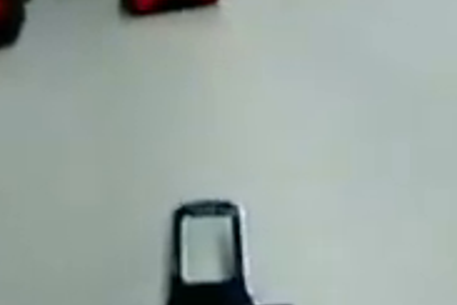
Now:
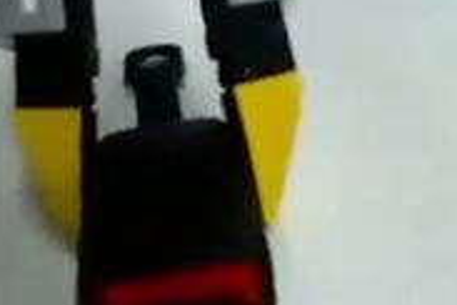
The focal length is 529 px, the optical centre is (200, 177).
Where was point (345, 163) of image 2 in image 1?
out of view
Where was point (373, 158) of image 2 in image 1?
out of view
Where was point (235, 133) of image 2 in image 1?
out of view
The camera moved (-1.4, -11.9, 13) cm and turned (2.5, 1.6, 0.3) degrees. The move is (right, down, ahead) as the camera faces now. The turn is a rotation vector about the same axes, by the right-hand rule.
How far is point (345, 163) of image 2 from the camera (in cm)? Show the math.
In image 1: out of view, so can't triangulate
Depth: about 19.2 cm
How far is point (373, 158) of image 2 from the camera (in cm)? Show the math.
In image 1: out of view, so can't triangulate
Depth: about 19.2 cm
